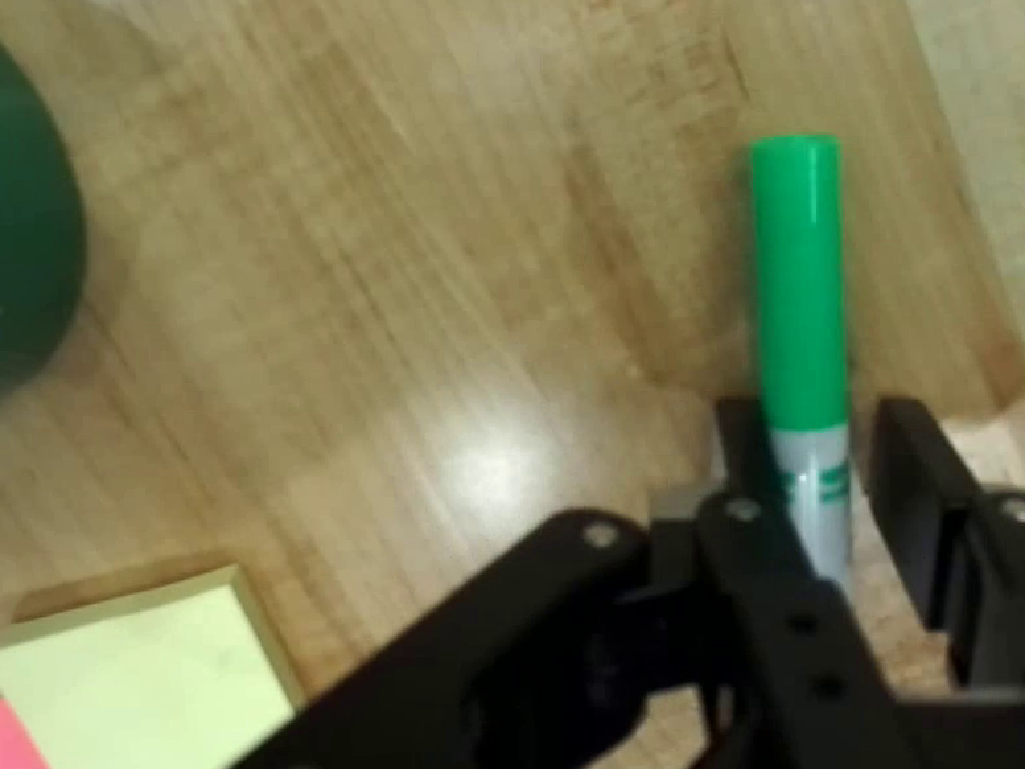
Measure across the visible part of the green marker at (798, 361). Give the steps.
Physical size ≈ 1.3 cm
Endpoints: (760, 363), (845, 360)
Size in the image = √((845 − 760)² + (363 − 360)²) = 85 px
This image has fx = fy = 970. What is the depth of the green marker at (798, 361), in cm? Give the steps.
Depth = focal length × physical size / size in the image = 970 × 1.3 / 85 = 14.8 cm
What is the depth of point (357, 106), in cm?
15.3
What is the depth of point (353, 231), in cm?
16.0
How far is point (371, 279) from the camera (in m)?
0.162
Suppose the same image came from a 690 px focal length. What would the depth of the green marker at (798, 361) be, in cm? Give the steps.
Depth = focal length × physical size / size in the image = 690 × 1.3 / 85 = 10.6 cm
